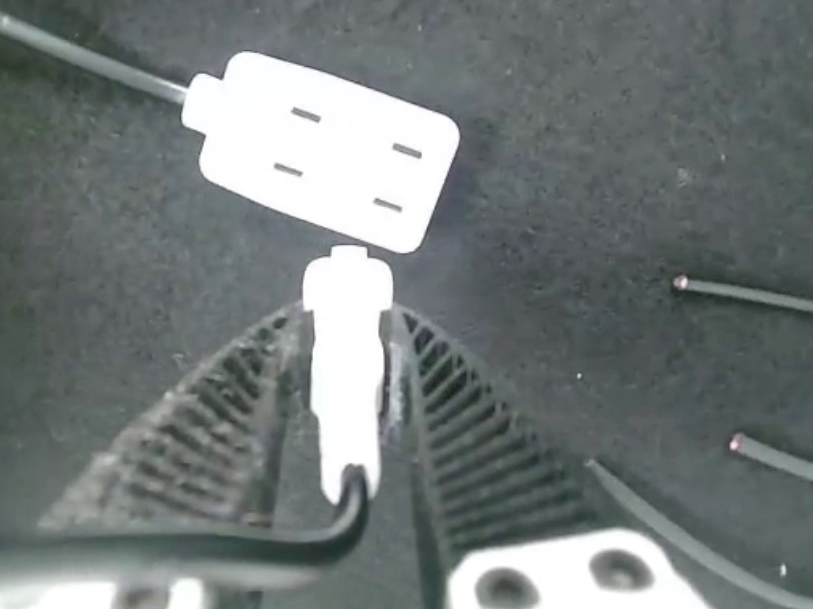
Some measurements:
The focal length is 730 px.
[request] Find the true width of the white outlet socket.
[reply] 3.1 cm.
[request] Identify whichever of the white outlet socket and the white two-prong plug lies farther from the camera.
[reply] The white outlet socket.
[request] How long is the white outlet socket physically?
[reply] 5.7 cm.
